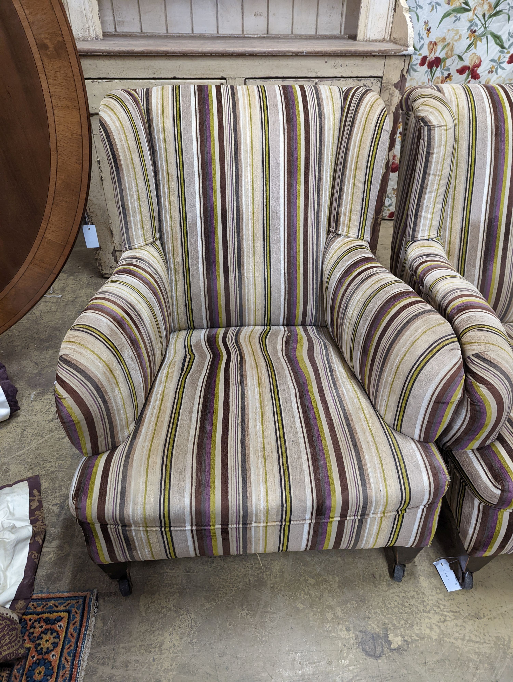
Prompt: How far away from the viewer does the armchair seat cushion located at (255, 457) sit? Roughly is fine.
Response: About 107 centimeters.

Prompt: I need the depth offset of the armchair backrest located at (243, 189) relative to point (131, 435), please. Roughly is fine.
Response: About 25 centimeters further away.

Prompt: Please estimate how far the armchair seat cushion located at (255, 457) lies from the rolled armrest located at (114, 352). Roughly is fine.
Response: My estimate is 34 centimeters.

